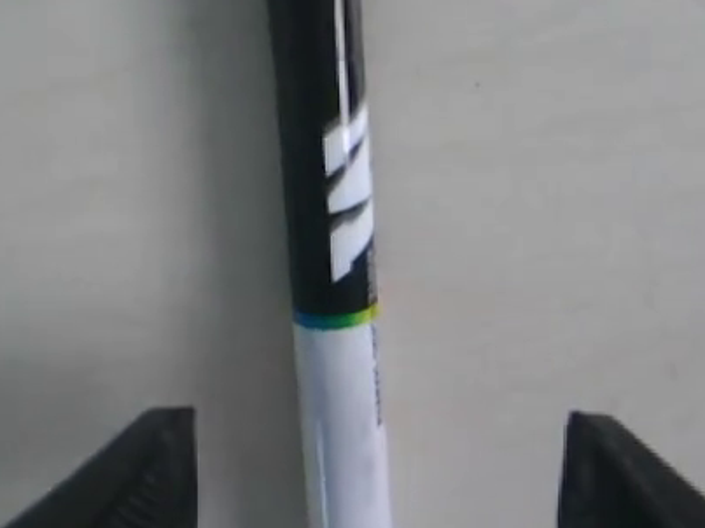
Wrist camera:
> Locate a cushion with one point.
I don't see a cushion.
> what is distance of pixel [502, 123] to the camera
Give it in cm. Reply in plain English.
Around 15.0 cm.
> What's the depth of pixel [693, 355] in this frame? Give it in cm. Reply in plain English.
Estimated at 16.3 cm.
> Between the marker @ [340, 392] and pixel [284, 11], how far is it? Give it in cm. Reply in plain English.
They're about 6.4 cm apart.
